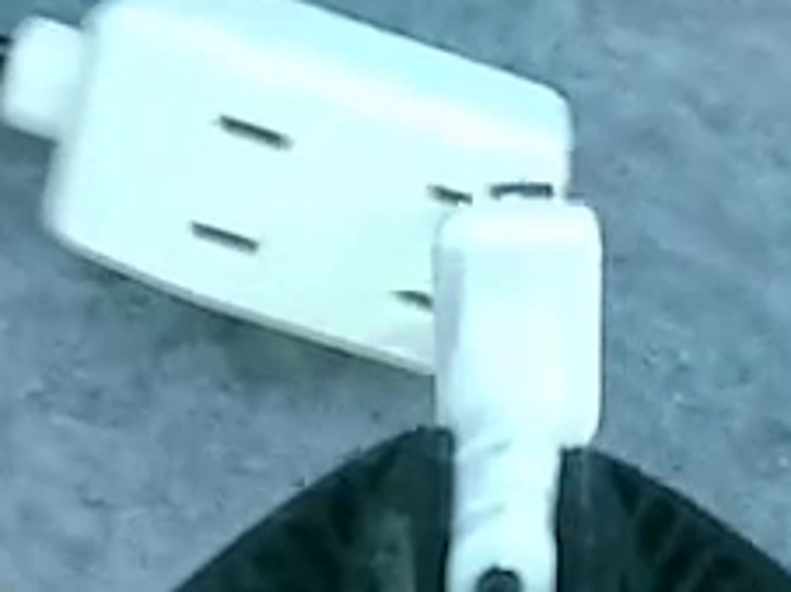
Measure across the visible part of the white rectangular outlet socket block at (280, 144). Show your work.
Physical size ≈ 3.2 cm
Edges: (224, 310), (325, 11)
Apparent size = √((325 − 224)² + (310 − 11)²) = 316 px
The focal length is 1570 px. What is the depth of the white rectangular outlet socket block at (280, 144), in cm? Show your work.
Distance from the camera = focal length × physical size / apparent size = 1570 × 3.2 / 316 = 15.9 cm
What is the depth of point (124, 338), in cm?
18.5
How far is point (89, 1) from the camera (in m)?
0.17
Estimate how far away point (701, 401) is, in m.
0.19
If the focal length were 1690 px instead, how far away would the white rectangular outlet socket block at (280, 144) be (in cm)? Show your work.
Distance from the camera = focal length × physical size / apparent size = 1690 × 3.2 / 316 = 17.1 cm
